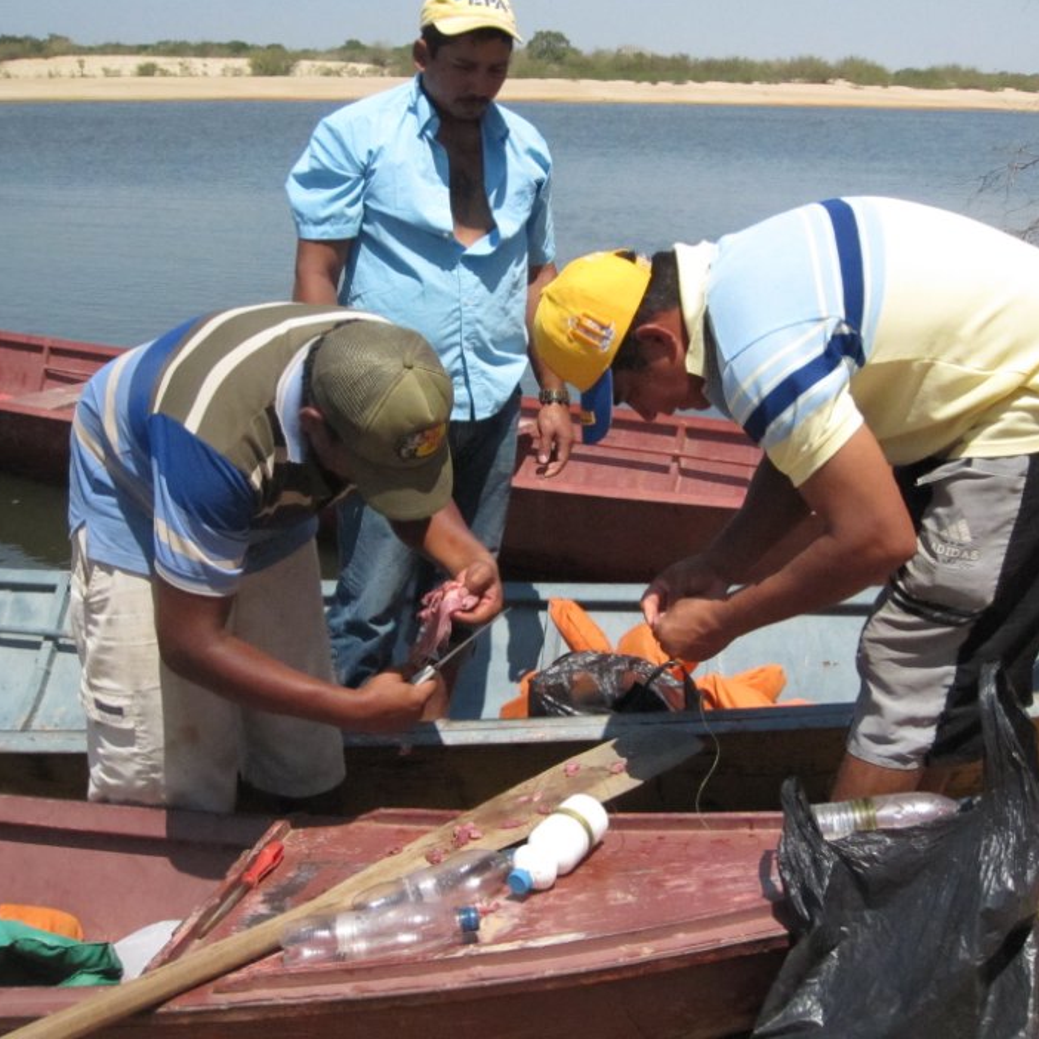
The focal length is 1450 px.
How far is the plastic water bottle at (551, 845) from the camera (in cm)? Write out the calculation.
Edges: (600, 802), (511, 894)
True span ~ 29.2 cm
Apparent span = sqrt((600 - 511)**2 + (894 - 802)**2) = 128 px
Depth = focal length * true span / apparent span = 1450 * 29.2 / 128 = 330.8 cm
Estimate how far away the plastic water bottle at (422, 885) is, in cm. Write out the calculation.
Edges: (353, 908), (511, 850)
True span ~ 37.7 cm
Apparent span = sqrt((511 - 353)**2 + (908 - 850)**2) = 168 px
Depth = focal length * true span / apparent span = 1450 * 37.7 / 168 = 325.4 cm
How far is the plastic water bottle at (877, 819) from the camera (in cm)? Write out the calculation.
Edges: (816, 824), (961, 804)
True span ~ 30.6 cm
Apparent span = sqrt((961 - 816)**2 + (824 - 804)**2) = 146 px
Depth = focal length * true span / apparent span = 1450 * 30.6 / 146 = 303.9 cm
